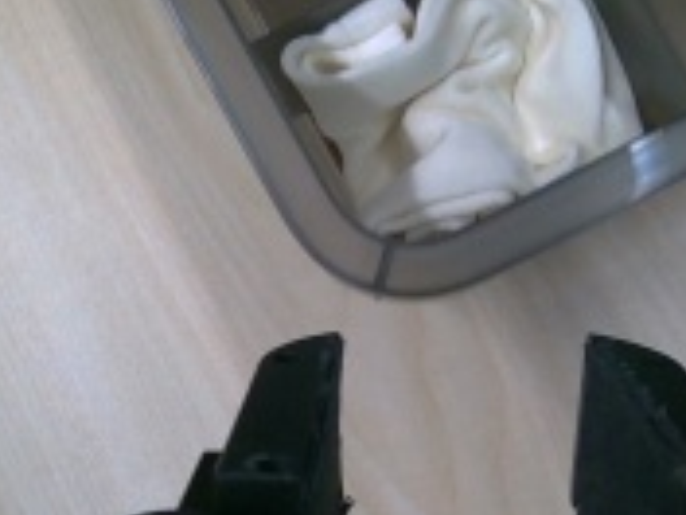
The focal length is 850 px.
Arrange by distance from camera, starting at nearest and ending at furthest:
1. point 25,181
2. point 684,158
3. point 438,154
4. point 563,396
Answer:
1. point 684,158
2. point 438,154
3. point 563,396
4. point 25,181

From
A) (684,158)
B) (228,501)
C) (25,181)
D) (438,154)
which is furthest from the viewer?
(25,181)

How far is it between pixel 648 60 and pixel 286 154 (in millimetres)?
86

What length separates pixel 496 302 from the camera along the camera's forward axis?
218 millimetres

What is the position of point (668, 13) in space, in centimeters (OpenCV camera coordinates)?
(8.5, -6.3, 22.4)

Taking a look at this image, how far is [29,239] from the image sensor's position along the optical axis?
0.232 meters

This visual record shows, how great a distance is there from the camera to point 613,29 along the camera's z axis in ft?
0.621

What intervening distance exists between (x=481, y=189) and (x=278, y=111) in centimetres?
5.1

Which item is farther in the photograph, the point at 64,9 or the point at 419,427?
the point at 64,9

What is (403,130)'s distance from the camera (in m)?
0.194

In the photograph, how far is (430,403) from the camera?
0.215 meters

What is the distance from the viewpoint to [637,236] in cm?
21.6

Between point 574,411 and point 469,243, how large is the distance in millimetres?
91

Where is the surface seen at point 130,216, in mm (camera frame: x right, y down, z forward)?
(-56, -10, 230)

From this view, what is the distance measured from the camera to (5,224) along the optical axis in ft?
0.764

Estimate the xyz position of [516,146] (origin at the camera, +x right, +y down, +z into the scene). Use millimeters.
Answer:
(39, -25, 192)

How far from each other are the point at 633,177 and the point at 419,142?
0.201 feet

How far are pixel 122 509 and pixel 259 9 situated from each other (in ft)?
0.451

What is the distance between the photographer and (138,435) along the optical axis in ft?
0.726

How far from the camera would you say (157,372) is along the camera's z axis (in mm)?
223

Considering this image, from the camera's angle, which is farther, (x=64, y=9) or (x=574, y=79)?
(x=64, y=9)

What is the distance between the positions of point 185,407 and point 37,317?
0.047m
